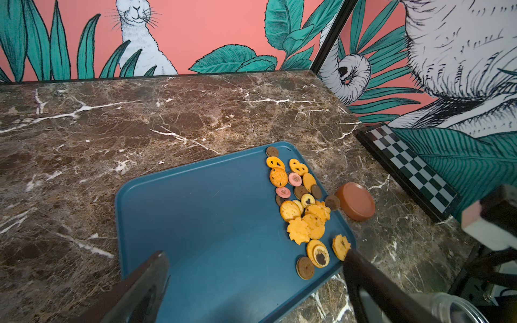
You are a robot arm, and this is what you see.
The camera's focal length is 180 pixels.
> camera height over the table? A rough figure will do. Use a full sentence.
The lens's height over the table is 13 in.
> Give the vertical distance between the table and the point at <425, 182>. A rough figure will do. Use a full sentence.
Relative to the table, the height of the point at <425, 182> is 1 in.
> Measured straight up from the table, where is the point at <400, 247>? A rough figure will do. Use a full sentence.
Relative to the table, the height of the point at <400, 247> is 0 in.
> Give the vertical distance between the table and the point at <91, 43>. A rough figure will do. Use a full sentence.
Relative to the table, the height of the point at <91, 43> is 2 in.
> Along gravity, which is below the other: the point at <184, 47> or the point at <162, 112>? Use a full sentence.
The one that's lower is the point at <162, 112>.
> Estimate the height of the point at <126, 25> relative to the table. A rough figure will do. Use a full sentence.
Relative to the table, the height of the point at <126, 25> is 4 in.
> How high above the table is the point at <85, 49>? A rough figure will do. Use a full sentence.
The point at <85, 49> is 2 in above the table.
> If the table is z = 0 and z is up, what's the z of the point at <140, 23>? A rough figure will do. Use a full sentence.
Relative to the table, the height of the point at <140, 23> is 4 in.
